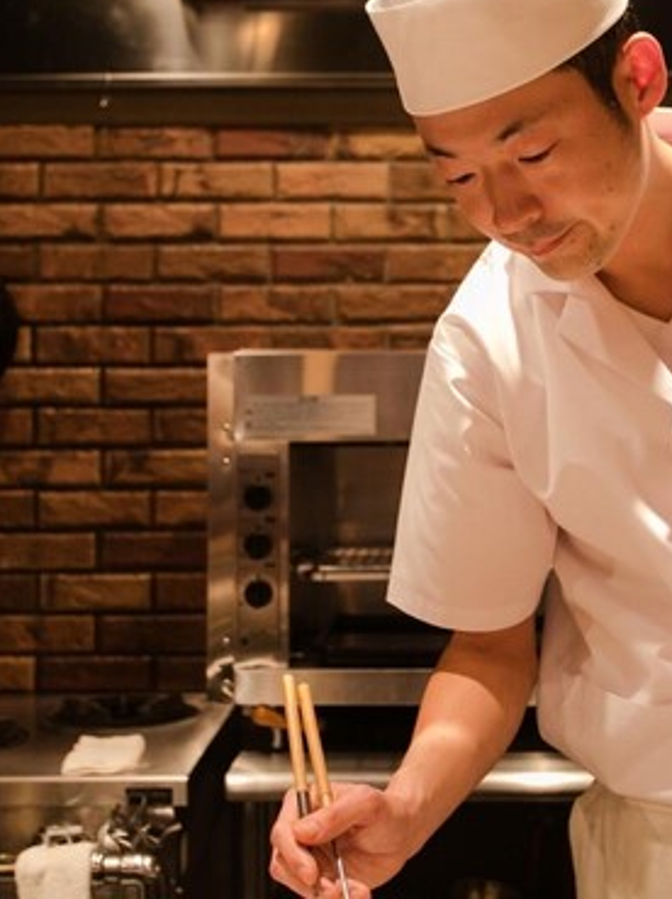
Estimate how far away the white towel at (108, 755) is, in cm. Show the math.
Edges: (64, 757), (144, 754)
Actual span ≈ 13.4 cm
Span in the image = √((144 - 64)² + (757 - 754)²) = 80 px
Focal length ≈ 1460 px
Distance from the camera = focal length × actual span / span in the image = 1460 × 13.4 / 80 = 244.6 cm
